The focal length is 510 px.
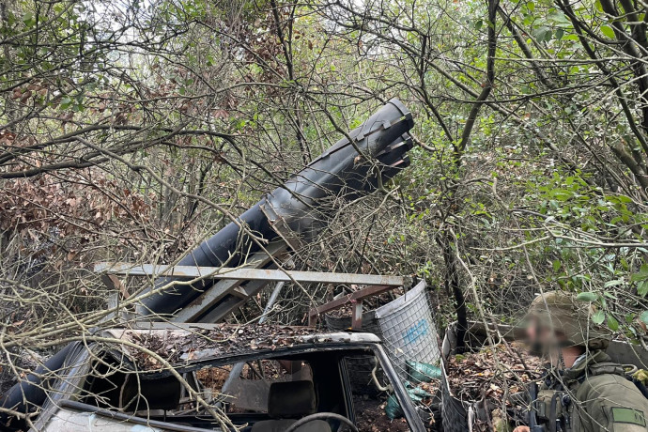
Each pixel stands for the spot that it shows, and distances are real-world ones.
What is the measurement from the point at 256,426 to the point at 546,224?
2431 millimetres

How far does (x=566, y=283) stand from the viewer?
3.20 m

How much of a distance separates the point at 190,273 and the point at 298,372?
1.18 meters

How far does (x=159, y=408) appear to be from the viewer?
3.71 m

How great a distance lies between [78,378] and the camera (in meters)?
3.11

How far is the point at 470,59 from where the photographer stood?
21.2 feet

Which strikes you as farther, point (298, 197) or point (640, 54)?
point (298, 197)

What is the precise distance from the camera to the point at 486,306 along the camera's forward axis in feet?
17.7

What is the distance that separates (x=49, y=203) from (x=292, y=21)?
3.82m

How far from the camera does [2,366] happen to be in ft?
17.4

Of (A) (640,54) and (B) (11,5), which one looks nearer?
(A) (640,54)

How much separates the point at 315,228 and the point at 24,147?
263 cm

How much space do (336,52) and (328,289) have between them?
478 centimetres

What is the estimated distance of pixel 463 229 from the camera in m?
5.20

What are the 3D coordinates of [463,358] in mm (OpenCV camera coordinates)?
(1381, 1409, 5086)

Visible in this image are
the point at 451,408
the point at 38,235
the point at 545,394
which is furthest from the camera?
the point at 38,235

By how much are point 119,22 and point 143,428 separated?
3870mm

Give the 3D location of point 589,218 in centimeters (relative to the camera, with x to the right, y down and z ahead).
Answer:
(161, 1, 312)

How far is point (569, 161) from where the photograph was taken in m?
4.69

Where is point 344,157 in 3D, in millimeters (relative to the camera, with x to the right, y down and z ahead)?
(201, -583, 5102)

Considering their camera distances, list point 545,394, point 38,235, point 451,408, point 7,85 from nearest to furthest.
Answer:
point 545,394
point 451,408
point 7,85
point 38,235

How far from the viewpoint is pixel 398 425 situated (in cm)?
458

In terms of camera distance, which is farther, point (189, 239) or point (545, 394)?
point (189, 239)
